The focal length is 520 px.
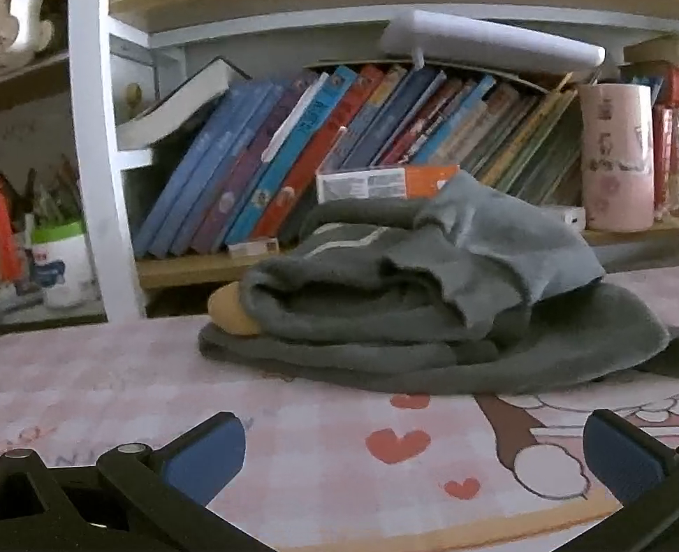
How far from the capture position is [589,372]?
28.5cm

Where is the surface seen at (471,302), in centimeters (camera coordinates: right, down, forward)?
(8.1, 1.6, 31.5)

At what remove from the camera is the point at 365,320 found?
0.333m

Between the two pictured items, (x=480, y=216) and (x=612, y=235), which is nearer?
(x=480, y=216)

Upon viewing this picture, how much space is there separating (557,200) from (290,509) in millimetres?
487

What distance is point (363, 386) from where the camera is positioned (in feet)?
1.073

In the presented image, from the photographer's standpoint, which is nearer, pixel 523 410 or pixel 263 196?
pixel 523 410

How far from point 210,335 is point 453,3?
457 mm

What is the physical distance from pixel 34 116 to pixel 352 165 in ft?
1.920

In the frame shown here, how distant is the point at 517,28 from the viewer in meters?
0.428

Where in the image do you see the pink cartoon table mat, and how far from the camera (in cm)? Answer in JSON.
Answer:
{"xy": [304, 422], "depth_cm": 29.9}

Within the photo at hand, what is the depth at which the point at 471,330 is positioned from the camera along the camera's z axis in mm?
318

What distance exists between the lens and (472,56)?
0.500 metres

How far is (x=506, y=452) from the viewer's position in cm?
24.2

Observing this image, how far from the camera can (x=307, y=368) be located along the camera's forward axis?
0.352 metres

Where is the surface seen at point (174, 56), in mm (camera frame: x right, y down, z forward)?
(-251, -319, 695)

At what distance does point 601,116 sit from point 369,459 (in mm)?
434

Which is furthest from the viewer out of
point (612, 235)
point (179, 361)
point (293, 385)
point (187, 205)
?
point (187, 205)

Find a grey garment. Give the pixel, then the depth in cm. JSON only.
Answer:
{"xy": [429, 296], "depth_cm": 33.2}

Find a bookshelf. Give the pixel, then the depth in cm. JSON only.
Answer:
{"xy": [415, 121], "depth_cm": 55.2}
